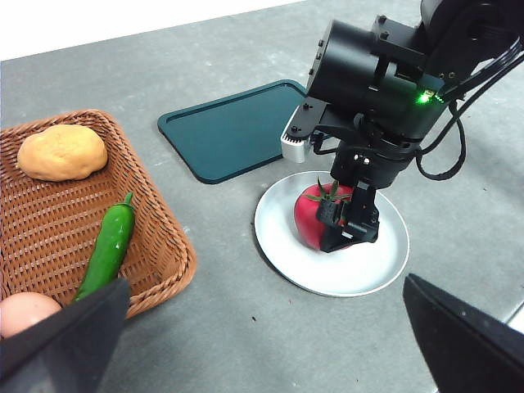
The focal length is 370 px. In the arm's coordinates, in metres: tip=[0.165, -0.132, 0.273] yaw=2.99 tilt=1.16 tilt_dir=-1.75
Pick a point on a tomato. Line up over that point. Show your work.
Tomato: at (310, 214)
Where the gripper would land: below the image
Offset right in the image ≈ 0.059 m
Offset up in the image ≈ 0.218 m
Image right, in the arm's axes = (cos(yaw), sin(yaw)) = (cos(2.99), sin(2.99)) = (-0.989, 0.151)
Image up, in the arm's axes = (-sin(yaw), cos(yaw)) = (-0.151, -0.989)
Move = offset right · image right + offset up · image up = 0.059 · (-0.989, 0.151) + 0.218 · (-0.151, -0.989) = (-0.091, -0.207) m
Goal = tip + move = (0.165, -0.132) + (-0.091, -0.207) = (0.074, -0.339) m
Length of the move = √((-0.091)² + (-0.207)²) = 0.226 m
Lined up before the move (within 0.02 m)? 0.226 ≥ 0.02, so no
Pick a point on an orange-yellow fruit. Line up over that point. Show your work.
Orange-yellow fruit: at (62, 151)
Where the gripper would land: below the image
Offset right in the image ≈ -0.223 m
Offset up in the image ≈ 0.272 m
Image right, in the arm's axes = (cos(yaw), sin(yaw)) = (cos(2.99), sin(2.99)) = (-0.989, 0.151)
Image up, in the arm's axes = (-sin(yaw), cos(yaw)) = (-0.151, -0.989)
Move = offset right · image right + offset up · image up = -0.223 · (-0.989, 0.151) + 0.272 · (-0.151, -0.989) = (0.179, -0.303) m
Goal = tip + move = (0.165, -0.132) + (0.179, -0.303) = (0.344, -0.435) m
Length of the move = √(0.179² + (-0.303)²) = 0.352 m
Lined up before the move (within 0.02 m)? 0.352 ≥ 0.02, so no
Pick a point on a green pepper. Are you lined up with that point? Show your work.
Green pepper: at (110, 246)
Where the gripper would land: below the image
Offset right in the image ≈ -0.148 m
Offset up in the image ≈ 0.169 m
Image right, in the arm's axes = (cos(yaw), sin(yaw)) = (cos(2.99), sin(2.99)) = (-0.989, 0.151)
Image up, in the arm's axes = (-sin(yaw), cos(yaw)) = (-0.151, -0.989)
Move = offset right · image right + offset up · image up = -0.148 · (-0.989, 0.151) + 0.169 · (-0.151, -0.989) = (0.121, -0.189) m
Goal = tip + move = (0.165, -0.132) + (0.121, -0.189) = (0.286, -0.321) m
Length of the move = √(0.121² + (-0.189)²) = 0.224 m
Lined up (within 0.02 m)? 0.224 ≥ 0.02, so no
